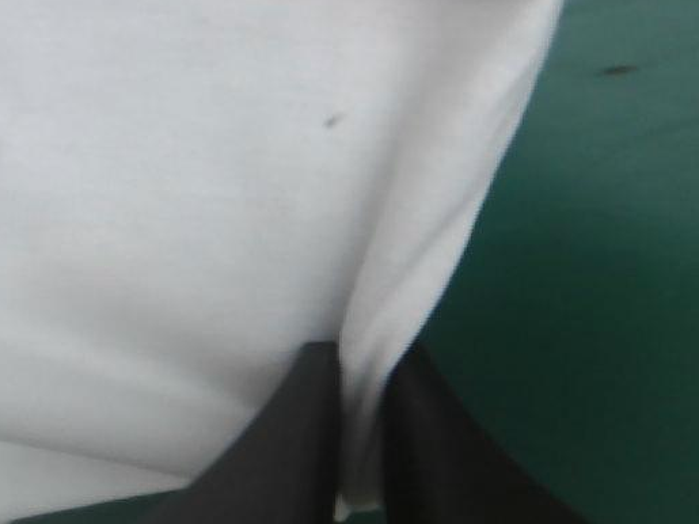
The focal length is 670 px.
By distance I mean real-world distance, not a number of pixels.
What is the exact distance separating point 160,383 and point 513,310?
0.062m

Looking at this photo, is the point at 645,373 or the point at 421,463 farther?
the point at 645,373

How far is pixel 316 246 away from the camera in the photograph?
108mm

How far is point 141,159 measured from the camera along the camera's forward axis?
0.341ft

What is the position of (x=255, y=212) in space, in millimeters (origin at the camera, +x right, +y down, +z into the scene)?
(-15, -8, 106)

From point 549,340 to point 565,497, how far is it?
32mm

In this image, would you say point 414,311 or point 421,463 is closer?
point 421,463

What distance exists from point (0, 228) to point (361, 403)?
6.5cm

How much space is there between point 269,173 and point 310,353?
0.100 ft

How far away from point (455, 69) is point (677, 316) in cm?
5.1

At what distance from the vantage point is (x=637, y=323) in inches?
4.14

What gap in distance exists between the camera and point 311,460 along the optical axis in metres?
0.083

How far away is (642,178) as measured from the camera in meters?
0.095

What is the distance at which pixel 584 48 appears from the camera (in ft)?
0.292

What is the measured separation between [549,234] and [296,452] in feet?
0.158

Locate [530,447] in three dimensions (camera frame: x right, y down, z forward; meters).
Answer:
(0.031, 0.031, 0.117)

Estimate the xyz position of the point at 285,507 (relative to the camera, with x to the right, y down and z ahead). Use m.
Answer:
(-0.007, 0.025, 0.072)

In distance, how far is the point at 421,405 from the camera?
9.6 centimetres

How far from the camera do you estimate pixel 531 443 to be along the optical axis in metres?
0.117

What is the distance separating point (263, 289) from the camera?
11.1 centimetres
